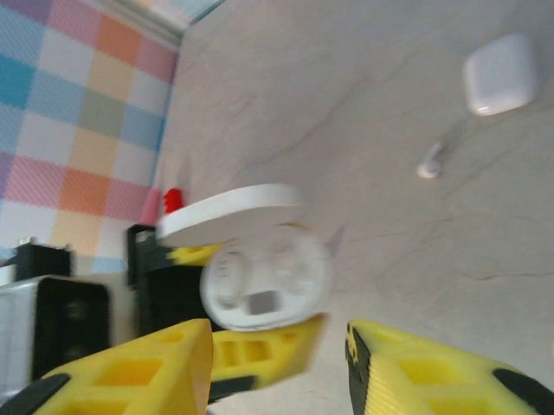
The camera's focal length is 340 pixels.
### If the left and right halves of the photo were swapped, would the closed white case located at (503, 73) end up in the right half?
no

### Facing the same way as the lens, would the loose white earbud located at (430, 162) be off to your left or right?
right

